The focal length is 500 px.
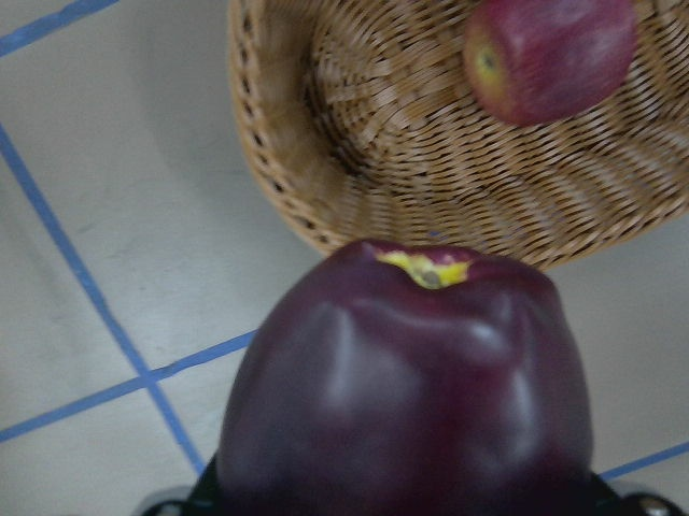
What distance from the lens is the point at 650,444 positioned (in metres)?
0.416

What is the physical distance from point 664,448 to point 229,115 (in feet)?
1.428

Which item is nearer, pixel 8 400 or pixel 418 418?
pixel 418 418

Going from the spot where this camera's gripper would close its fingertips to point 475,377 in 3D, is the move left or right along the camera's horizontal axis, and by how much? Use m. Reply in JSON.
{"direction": "right", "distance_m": 0.022}

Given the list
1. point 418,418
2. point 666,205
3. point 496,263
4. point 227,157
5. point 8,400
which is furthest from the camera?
point 8,400

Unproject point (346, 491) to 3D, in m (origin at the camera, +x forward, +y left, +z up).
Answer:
(0.109, 0.000, -0.051)

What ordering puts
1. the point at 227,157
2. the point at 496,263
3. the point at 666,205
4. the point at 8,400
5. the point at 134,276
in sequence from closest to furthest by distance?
the point at 496,263
the point at 666,205
the point at 227,157
the point at 134,276
the point at 8,400

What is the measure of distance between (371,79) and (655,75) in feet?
0.591

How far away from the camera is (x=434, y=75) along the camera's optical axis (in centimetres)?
30.8

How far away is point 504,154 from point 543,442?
0.762 ft

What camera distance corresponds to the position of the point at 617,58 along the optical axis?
24.0 cm

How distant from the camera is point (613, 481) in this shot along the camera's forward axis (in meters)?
0.428

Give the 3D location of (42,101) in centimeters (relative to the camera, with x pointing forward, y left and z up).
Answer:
(31.0, 18.9, 9.7)

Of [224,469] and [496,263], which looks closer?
[224,469]

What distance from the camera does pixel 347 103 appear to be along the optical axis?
31.2 cm

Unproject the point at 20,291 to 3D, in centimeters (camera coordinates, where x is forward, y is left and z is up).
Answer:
(34.9, 22.8, -2.4)

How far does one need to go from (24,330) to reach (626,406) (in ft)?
1.523

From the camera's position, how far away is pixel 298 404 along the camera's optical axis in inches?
5.05

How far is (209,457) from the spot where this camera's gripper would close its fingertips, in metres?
0.289

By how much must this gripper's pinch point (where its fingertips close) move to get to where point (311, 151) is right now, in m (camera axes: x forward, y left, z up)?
(0.143, 0.033, 0.123)

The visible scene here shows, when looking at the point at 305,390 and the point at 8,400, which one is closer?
the point at 305,390

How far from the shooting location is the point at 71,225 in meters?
0.335

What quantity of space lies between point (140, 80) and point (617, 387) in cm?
41.2

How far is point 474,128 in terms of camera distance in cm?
31.5

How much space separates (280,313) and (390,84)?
0.691ft

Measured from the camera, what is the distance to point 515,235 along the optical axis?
0.303m

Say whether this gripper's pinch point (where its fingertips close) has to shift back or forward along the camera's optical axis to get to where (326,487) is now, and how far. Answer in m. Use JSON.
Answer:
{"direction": "back", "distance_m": 0.037}
